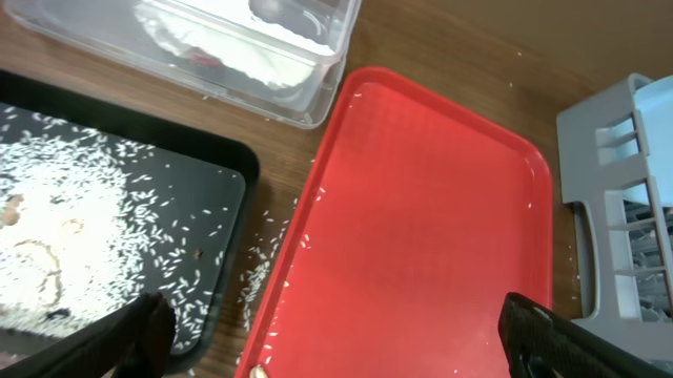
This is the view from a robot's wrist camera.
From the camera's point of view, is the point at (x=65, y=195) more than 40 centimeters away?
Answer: nope
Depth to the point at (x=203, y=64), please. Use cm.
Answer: 33.9 centimeters
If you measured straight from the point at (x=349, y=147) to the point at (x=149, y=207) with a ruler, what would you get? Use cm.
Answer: 20.9 centimeters
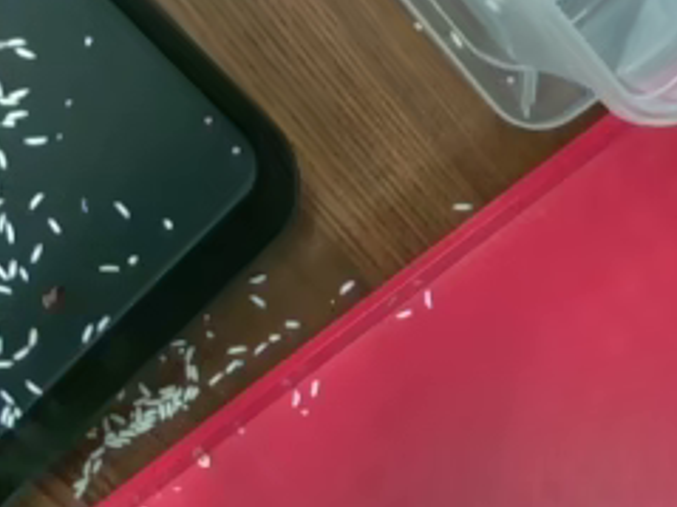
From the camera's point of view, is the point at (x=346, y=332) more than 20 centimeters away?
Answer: yep
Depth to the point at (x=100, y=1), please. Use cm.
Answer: 29.8 centimeters
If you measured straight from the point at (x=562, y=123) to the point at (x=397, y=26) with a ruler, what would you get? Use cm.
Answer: 7.0 centimeters
